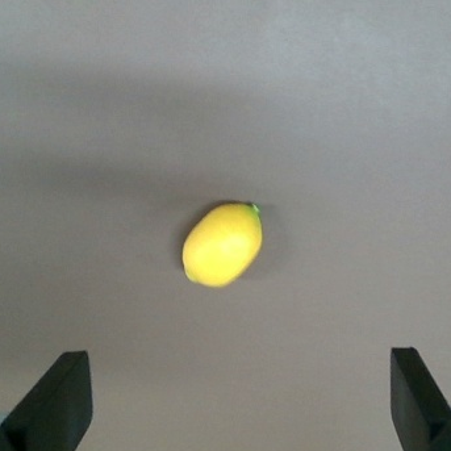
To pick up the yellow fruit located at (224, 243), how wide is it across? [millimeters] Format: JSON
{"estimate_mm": 70}
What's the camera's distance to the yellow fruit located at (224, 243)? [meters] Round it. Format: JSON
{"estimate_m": 0.46}
